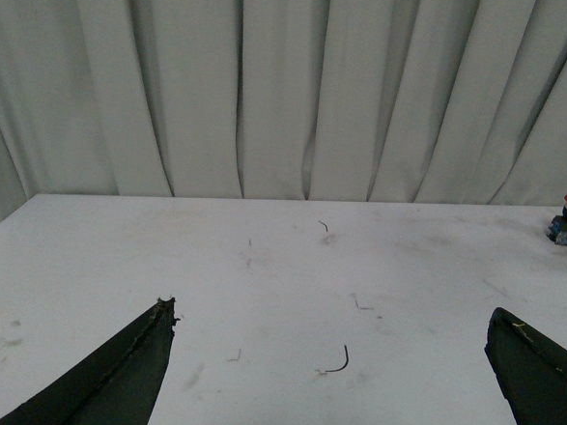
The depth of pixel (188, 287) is 49 centimetres.
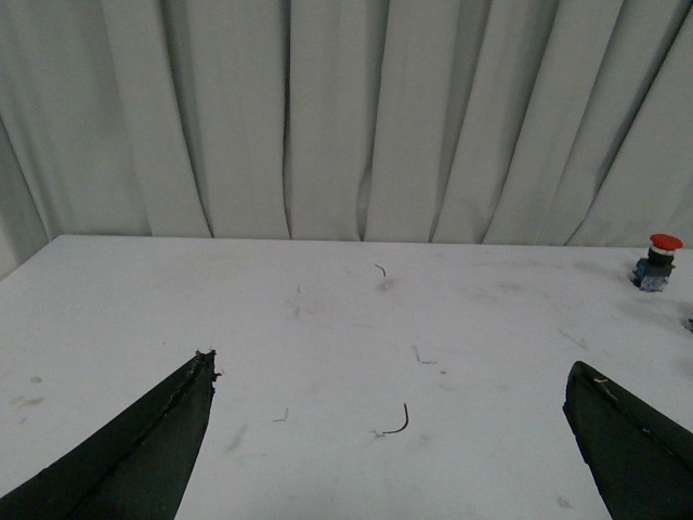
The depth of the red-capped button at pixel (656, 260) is 59 centimetres.
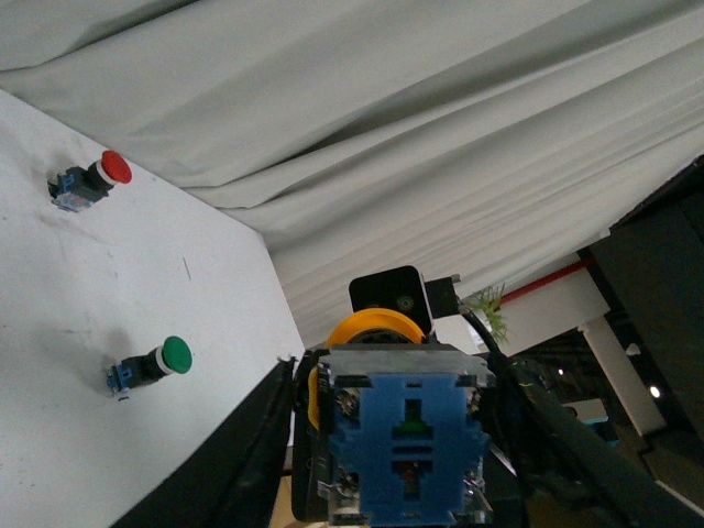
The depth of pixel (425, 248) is 134 centimetres.
